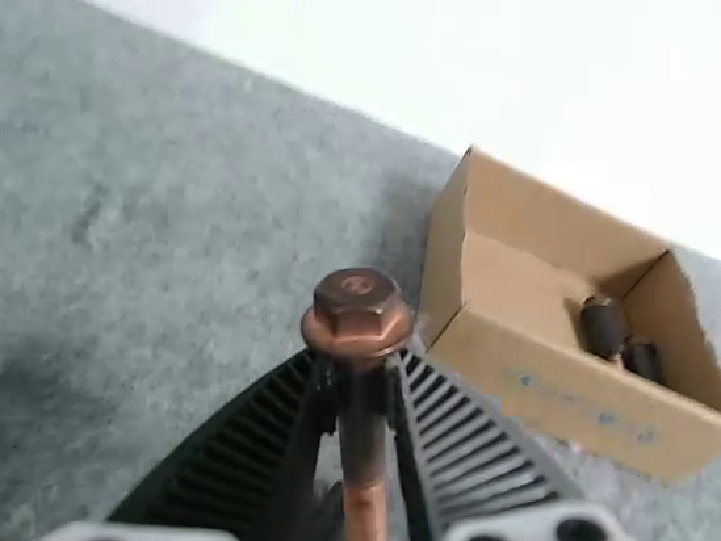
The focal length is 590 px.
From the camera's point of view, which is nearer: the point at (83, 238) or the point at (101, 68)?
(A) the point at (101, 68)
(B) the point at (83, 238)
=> B
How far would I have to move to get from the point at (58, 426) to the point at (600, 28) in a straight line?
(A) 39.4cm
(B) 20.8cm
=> A
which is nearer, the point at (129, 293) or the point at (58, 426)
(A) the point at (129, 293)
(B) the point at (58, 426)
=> B
